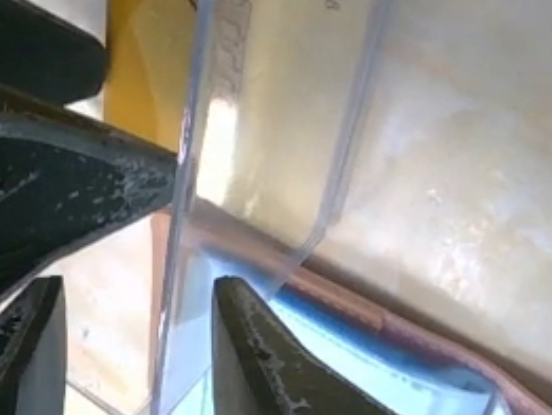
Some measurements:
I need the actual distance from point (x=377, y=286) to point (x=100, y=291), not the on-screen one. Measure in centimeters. ~9.6 cm
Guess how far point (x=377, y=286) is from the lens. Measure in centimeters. ~20.1 cm
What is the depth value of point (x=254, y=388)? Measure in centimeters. ~9.9 cm
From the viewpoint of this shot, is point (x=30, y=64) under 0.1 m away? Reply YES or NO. NO
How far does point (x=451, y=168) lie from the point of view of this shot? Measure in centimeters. ~17.5 cm
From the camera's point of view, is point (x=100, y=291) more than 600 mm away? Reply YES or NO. NO
